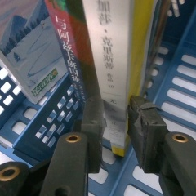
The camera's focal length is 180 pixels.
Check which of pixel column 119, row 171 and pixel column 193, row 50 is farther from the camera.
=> Pixel column 193, row 50.
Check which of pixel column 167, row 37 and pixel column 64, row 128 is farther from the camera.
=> Pixel column 167, row 37.
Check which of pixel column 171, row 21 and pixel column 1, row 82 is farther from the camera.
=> Pixel column 171, row 21.
